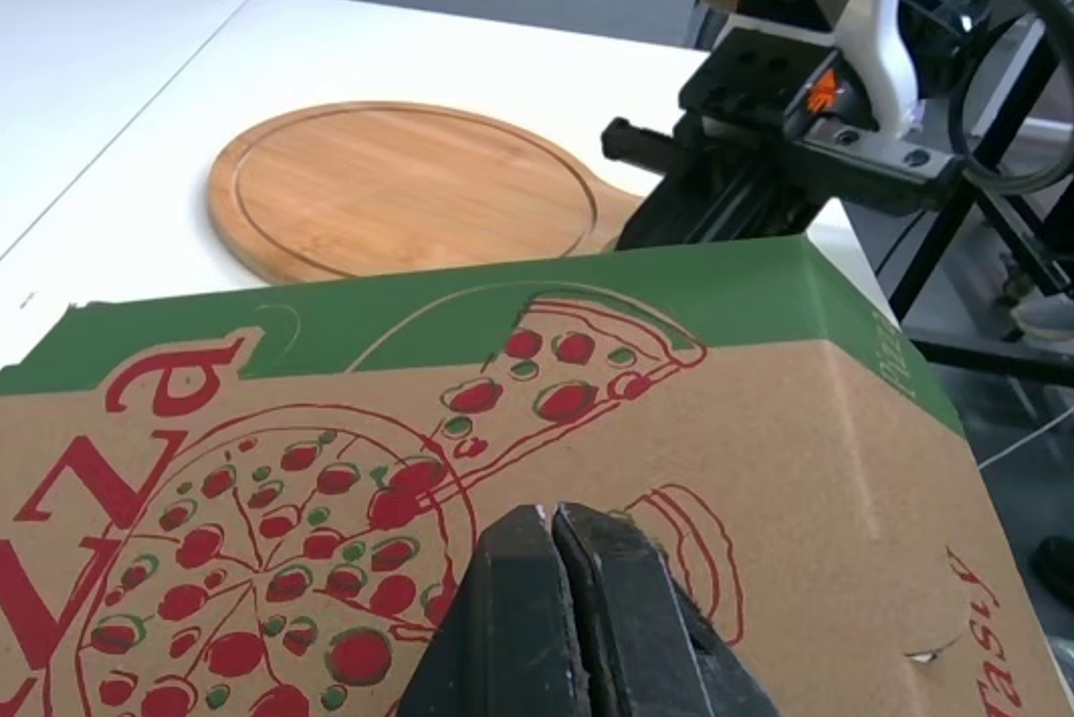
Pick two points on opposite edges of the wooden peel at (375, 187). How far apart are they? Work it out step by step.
Actual span ≈ 19.6 cm
Edge pixels: (211, 203), (585, 167)
Span in the image = √((585 - 211)² + (203 - 167)²) = 376 px
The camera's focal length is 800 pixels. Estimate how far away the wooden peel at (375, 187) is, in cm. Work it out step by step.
Distance = focal length · actual span / span in the image = 800 · 19.6 / 376 = 41.7 cm
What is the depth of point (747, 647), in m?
0.100
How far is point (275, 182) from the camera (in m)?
0.385
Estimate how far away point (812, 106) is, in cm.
21.6
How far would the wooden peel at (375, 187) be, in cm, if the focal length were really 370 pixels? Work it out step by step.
Distance = focal length · actual span / span in the image = 370 · 19.6 / 376 = 19.3 cm
